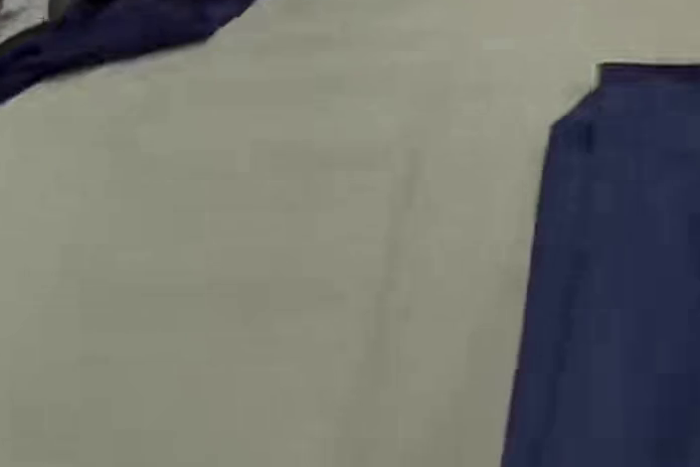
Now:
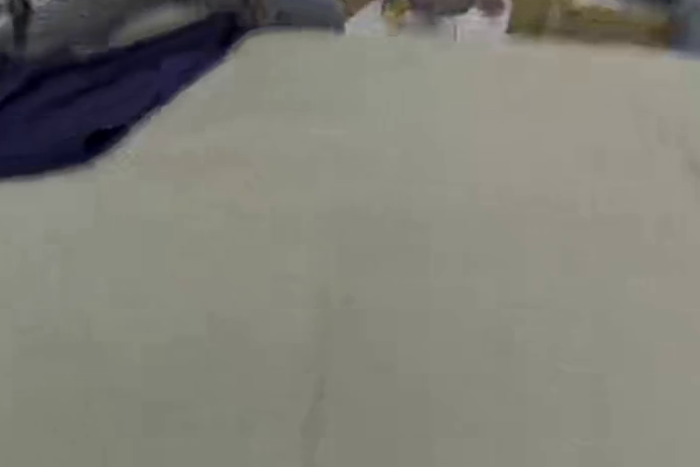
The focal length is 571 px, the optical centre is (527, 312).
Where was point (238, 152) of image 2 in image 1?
[325, 28]
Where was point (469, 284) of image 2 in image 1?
[544, 100]
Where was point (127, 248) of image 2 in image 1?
[225, 91]
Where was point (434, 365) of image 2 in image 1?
[516, 147]
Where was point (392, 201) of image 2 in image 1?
[472, 52]
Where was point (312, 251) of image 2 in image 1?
[400, 82]
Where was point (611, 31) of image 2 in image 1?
out of view
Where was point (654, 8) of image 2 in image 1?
out of view
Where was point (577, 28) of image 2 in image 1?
out of view
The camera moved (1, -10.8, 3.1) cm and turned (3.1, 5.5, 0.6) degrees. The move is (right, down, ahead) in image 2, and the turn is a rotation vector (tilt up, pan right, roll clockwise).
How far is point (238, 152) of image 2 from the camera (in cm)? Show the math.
In image 1: (325, 28)
Lens distortion: too large to triangulate
Depth ≈ 46.7 cm
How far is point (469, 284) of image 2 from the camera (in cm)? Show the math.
In image 1: (544, 100)
Lens distortion: too large to triangulate
Depth ≈ 35.4 cm
